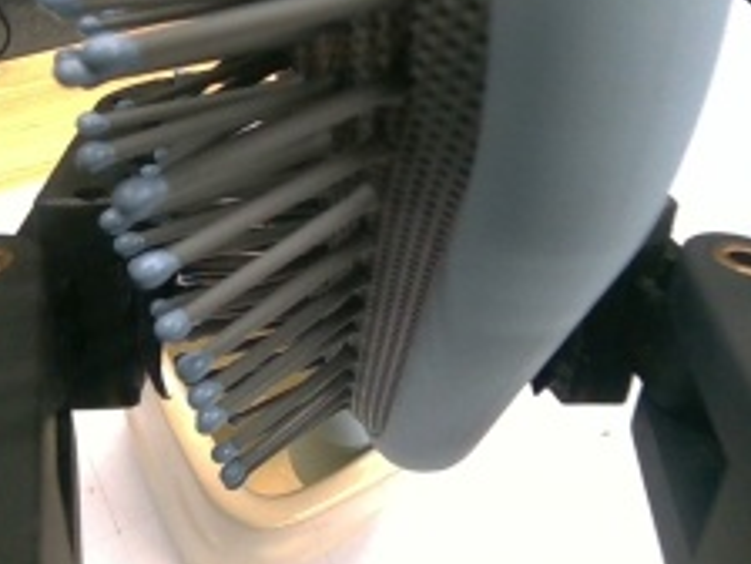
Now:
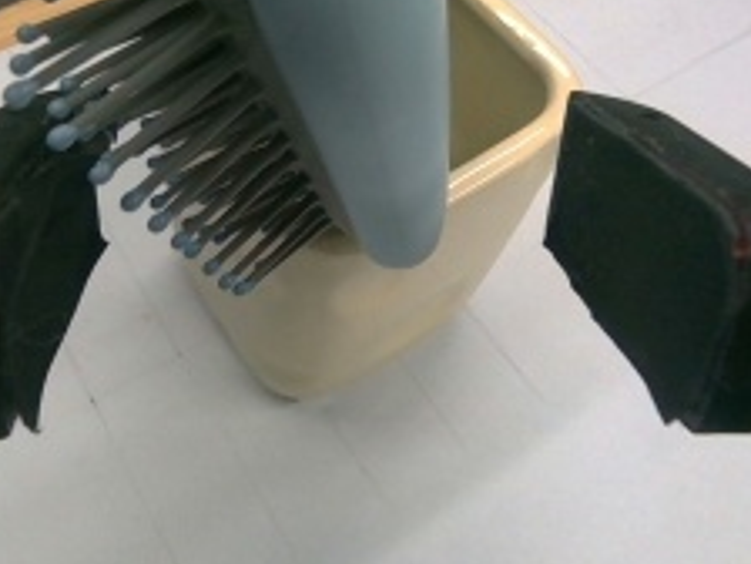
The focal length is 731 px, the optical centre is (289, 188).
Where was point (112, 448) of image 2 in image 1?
out of view
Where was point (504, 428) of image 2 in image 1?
out of view
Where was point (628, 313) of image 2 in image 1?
on the gripper
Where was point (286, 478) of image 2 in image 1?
out of view
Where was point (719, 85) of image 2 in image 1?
hidden
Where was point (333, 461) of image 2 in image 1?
out of view
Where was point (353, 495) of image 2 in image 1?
out of view
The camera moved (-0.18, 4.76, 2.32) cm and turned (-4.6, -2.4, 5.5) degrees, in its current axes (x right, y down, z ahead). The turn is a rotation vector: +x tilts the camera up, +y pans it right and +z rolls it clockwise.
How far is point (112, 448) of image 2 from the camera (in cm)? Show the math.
Same point in image 1: out of view, so can't triangulate
Depth ≈ 21.9 cm
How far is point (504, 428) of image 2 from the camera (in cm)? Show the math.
Same point in image 1: out of view, so can't triangulate
Depth ≈ 22.9 cm
